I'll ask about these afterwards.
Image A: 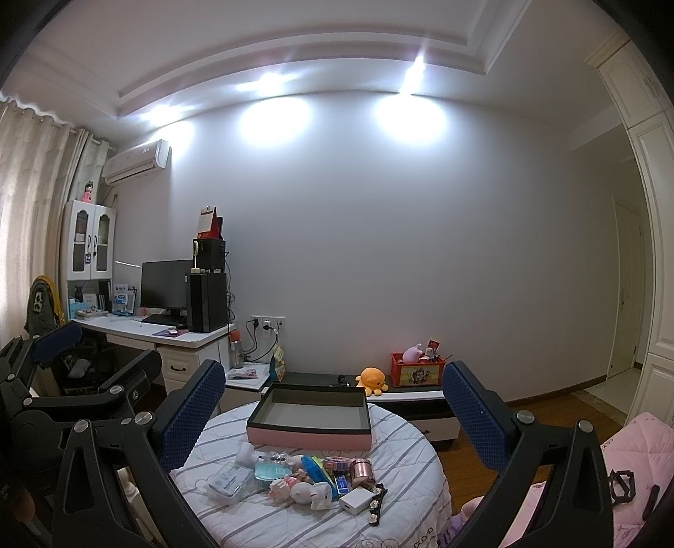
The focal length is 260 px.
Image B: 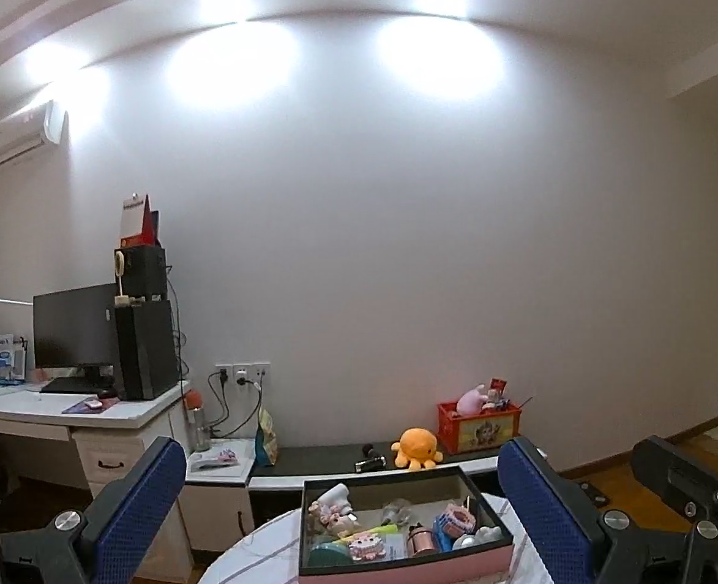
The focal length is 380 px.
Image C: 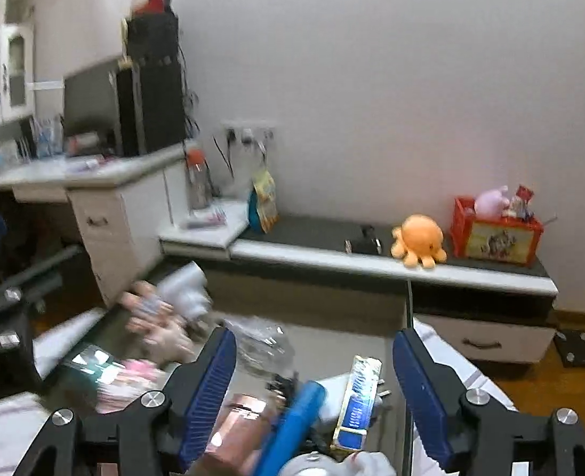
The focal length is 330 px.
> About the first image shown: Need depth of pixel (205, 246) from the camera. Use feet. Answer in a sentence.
Pixel (205, 246) is at a depth of 5 feet.
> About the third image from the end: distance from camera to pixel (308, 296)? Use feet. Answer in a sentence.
The estimated depth of pixel (308, 296) from the camera is 6 feet.
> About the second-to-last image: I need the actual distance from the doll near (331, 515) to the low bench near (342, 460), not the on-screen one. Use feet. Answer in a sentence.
Taking depth into account, the doll near (331, 515) and the low bench near (342, 460) are 3 feet apart.
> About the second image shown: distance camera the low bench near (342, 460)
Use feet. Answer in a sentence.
Judging by eye, the low bench near (342, 460) is 5 feet from the camera.
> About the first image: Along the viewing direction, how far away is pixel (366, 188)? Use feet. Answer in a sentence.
Judging by eye, pixel (366, 188) is 5 feet from the camera.
